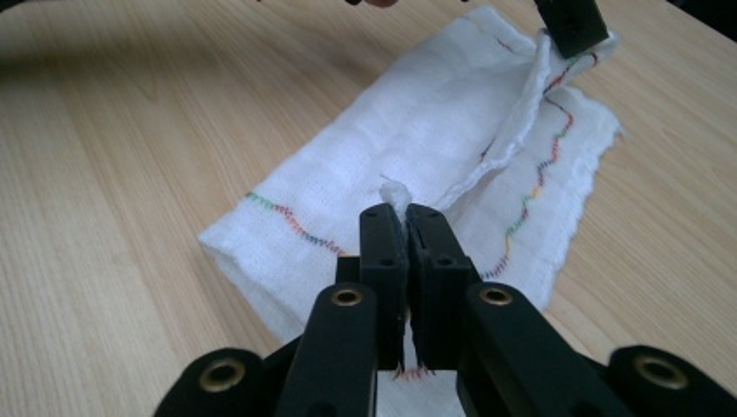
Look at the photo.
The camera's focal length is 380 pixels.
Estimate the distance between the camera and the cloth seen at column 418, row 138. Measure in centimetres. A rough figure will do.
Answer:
Roughly 22 centimetres.
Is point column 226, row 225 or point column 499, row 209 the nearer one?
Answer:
Point column 226, row 225.
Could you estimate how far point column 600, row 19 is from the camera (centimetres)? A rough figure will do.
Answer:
Roughly 20 centimetres.
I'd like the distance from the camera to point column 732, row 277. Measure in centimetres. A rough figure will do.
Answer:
Roughly 21 centimetres.
